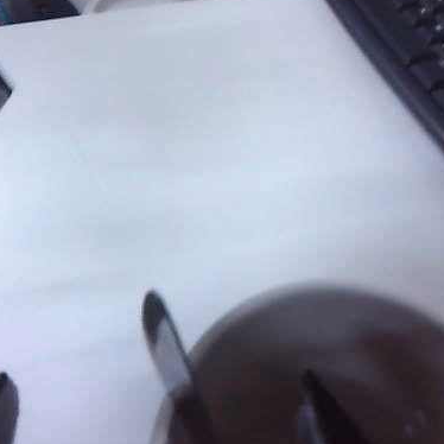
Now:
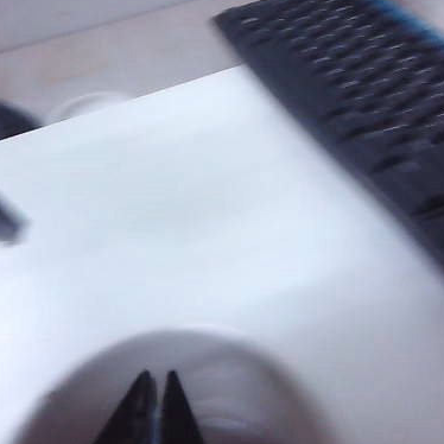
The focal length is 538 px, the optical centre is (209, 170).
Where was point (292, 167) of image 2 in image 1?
[360, 110]
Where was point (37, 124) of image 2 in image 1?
[73, 9]
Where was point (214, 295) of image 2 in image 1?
[271, 232]
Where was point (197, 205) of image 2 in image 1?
[256, 134]
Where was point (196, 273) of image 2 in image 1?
[253, 206]
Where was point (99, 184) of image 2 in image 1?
[150, 92]
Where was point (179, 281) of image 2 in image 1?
[235, 212]
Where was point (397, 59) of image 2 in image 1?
out of view
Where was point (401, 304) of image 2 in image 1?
out of view
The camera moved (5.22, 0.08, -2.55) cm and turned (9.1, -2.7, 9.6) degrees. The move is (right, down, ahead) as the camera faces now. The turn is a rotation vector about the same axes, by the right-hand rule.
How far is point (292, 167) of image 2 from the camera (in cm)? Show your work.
In image 1: (360, 110)
Lens distortion: small
Corrected for the turn = (360, 110) rotated by (-9.1, 2.7, -9.6) degrees = (381, 168)
Parallax in x = 381 - 292 = 89 px
Pixels from centre = 381 - 209 = 172 px
Depth = (focal length * move right - pixels from centre * move ahead) / parallax = (538 * 5.22 - 172 * (-2.55)) / 89 = (2808.36 - (-438.6)) / 89 = 3246.96 / 89 = 36.5 cm
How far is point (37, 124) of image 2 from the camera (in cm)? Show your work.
In image 1: (73, 9)
Lens distortion: small
Corrected for the turn = (73, 9) rotated by (-9.1, 2.7, -9.6) degrees = (86, 121)
Parallax in x = 86 - 37 = 49 px
Pixels from centre = 86 - 209 = -123 px
Depth = (focal length * move right - pixels from centre * move ahead) / parallax = (538 * 5.22 - (-123) * (-2.55)) / 49 = (2808.36 - 313.65) / 49 = 2494.71 / 49 = 50.9 cm
